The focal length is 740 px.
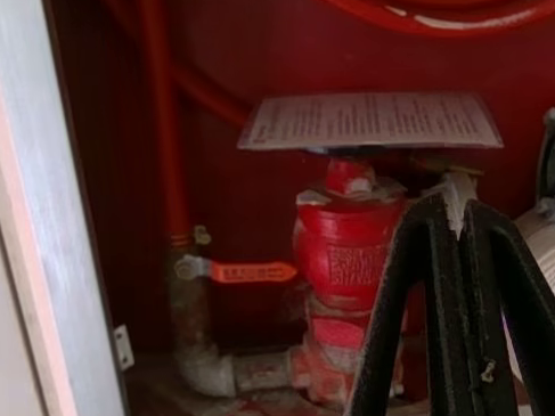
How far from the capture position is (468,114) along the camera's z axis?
23.26 inches

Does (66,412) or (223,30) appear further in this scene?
(66,412)

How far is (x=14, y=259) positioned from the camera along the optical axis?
833 millimetres

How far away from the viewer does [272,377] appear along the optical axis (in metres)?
0.735

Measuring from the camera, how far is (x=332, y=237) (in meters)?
0.628

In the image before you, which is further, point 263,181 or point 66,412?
point 66,412

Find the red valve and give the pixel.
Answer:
(345, 241)

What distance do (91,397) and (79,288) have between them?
0.347 feet

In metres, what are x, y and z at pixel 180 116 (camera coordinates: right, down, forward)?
(-0.081, -0.080, 0.678)

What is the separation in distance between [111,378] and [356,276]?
8.64 inches

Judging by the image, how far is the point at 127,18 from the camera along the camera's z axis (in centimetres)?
63.3

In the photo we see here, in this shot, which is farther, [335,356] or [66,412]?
[66,412]

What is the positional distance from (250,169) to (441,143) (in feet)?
0.713

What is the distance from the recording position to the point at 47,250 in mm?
567

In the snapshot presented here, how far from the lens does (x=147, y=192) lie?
70.3 centimetres

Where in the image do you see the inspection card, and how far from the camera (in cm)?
(369, 121), 59.4 cm

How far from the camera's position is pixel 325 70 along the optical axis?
68.2cm

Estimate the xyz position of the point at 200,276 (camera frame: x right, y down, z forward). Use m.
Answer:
(-0.064, 0.060, 0.663)

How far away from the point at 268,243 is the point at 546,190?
0.885 feet
